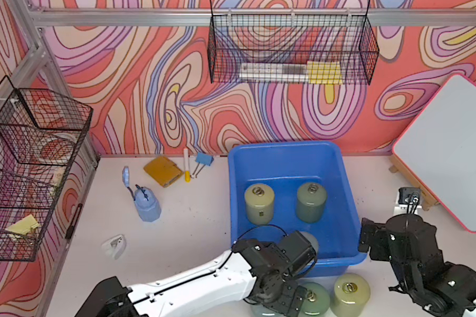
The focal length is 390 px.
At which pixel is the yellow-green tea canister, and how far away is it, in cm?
(351, 290), 83.6 cm
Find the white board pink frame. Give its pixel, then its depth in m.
(475, 157), 1.143 m
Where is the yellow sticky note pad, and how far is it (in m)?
(164, 172), 1.173 m
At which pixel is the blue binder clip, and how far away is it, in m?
(202, 159), 1.207 m
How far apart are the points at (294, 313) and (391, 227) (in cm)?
26.8
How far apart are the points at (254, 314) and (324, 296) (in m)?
0.155
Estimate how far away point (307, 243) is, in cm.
65.9
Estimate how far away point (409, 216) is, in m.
0.614
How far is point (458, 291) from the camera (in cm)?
54.1
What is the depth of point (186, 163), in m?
1.194
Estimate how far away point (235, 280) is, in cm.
54.5
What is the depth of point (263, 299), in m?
0.700
